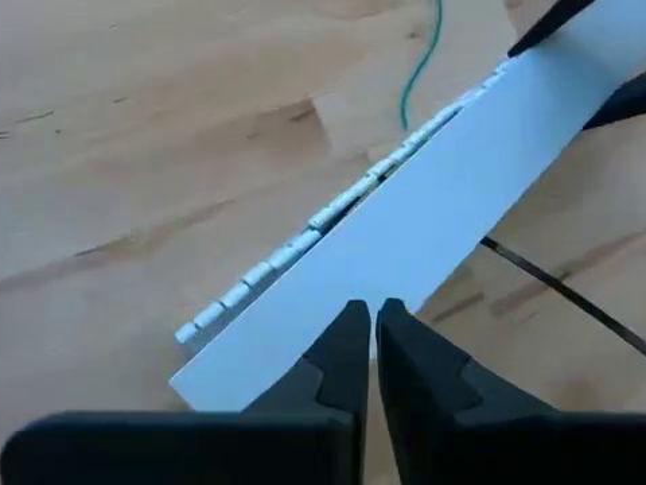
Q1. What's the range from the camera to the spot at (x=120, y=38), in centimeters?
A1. 25cm

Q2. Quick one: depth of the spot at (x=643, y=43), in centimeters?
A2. 25cm

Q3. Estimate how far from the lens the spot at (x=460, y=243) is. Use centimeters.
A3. 19cm

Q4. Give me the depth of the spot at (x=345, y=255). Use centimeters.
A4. 17cm

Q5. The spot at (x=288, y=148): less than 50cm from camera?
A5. yes

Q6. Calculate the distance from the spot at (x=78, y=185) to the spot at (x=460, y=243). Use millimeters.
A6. 193mm

